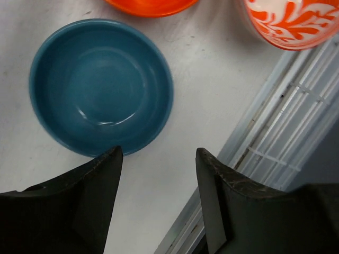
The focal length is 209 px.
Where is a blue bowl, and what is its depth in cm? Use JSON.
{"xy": [100, 87], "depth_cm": 20.6}
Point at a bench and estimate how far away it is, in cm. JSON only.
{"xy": [201, 95], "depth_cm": 23.6}
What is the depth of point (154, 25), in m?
0.201
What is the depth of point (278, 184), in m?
0.313
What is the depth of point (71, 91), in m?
0.200
